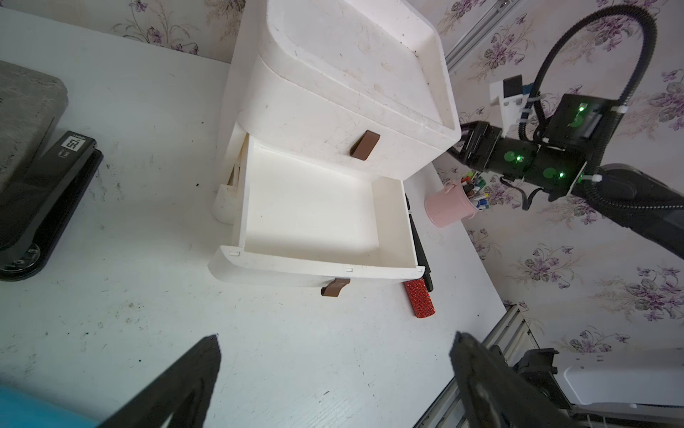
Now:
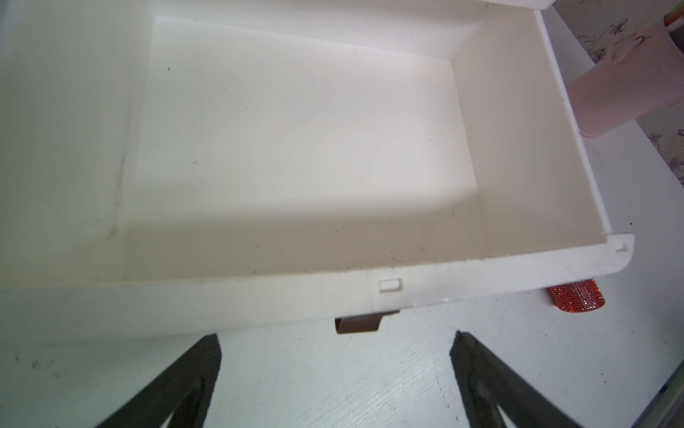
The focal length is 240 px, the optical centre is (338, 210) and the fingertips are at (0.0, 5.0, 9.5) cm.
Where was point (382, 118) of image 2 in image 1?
[342, 208]
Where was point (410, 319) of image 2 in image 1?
[342, 316]
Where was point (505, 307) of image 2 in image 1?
[391, 314]
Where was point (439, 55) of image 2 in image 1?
[367, 180]
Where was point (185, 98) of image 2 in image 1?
[262, 187]
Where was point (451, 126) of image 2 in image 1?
[370, 216]
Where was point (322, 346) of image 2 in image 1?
[294, 325]
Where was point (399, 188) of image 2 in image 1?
[346, 241]
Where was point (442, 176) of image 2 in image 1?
[364, 237]
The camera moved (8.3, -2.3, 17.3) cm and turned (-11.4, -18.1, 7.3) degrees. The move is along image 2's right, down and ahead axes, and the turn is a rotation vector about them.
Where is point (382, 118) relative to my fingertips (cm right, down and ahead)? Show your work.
In image 1: (342, 208)
Lens distortion: small
With the camera's turn undone = (342, 208) rotated by (11.4, 18.1, -7.3) degrees = (418, 152)
Parallax in x = 418 − 382 = 36 px
Pixels from centre = 418 − 338 = 80 px
Depth = (focal length × move right − pixels from centre × move ahead) / parallax = (240 × 8.3 − 80 × 17.3) / 36 = (1992 − 1384) / 36 = 608 / 36 = 16.9 cm
Right of the camera ≈ 3.1 cm
Down from the camera ≈ -6.1 cm
From the fingertips = (right, down, depth) − fingertips = (3.1, -6.1, 16.9) − (0.0, 5.0, 9.5) = (3.1, -11.1, 7.4) cm
Would the fingertips close on that exact spot? no
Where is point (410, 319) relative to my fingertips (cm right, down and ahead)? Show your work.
In image 1: (342, 316)
Lens distortion: small, but non-square pixels can throw off triangulation
Estimated depth ≈ 22.6 cm
Right of the camera ≈ 6.9 cm
Down from the camera ≈ 9.6 cm
From the fingertips = (right, down, depth) − fingertips = (6.9, 9.6, 22.6) − (0.0, 5.0, 9.5) = (6.9, 4.6, 13.1) cm
Would the fingertips close on that exact spot? no
